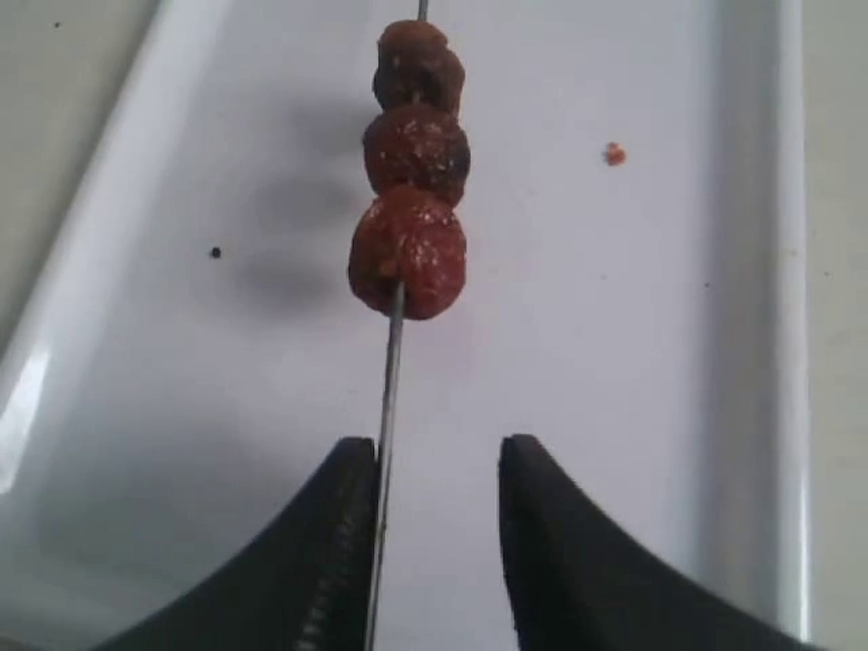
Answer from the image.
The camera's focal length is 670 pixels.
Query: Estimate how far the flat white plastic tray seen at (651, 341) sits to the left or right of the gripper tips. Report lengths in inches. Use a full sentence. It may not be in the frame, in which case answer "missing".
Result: The off-center distance of the flat white plastic tray seen at (651, 341) from the gripper centerline is 2.1 in to the right.
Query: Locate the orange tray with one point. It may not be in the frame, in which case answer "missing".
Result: missing
